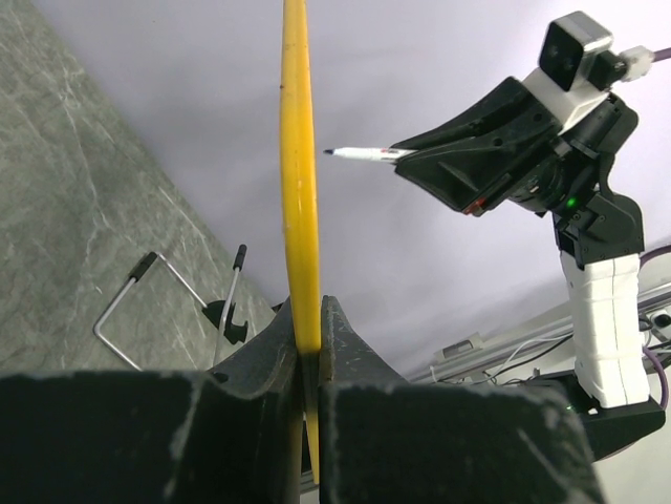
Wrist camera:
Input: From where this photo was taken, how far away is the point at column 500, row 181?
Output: 0.333 m
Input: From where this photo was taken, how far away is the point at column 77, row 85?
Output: 0.522 m
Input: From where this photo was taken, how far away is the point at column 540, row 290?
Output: 0.815 m
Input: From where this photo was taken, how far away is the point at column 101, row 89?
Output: 0.564 m
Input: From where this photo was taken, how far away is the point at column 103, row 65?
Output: 0.566 m
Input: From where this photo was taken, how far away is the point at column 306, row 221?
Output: 0.082 m
